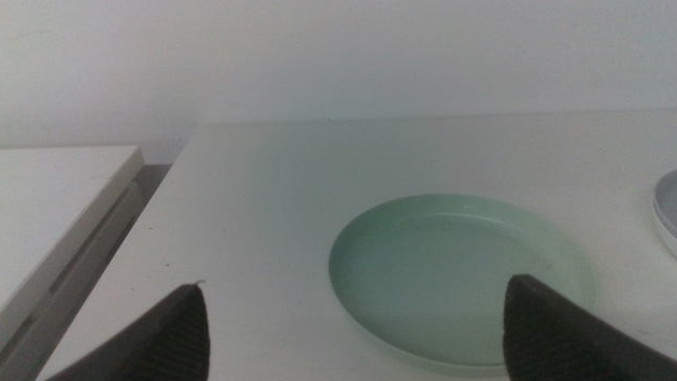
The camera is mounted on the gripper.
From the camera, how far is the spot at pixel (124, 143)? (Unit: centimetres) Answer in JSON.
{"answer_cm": 65}

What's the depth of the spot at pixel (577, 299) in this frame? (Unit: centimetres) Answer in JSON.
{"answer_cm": 34}

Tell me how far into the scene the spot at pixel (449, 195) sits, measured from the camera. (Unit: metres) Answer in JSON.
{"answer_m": 0.44}

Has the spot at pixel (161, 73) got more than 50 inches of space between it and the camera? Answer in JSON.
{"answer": false}

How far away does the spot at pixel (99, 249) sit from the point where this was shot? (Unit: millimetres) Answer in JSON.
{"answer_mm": 507}

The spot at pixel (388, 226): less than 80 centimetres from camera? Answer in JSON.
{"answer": true}

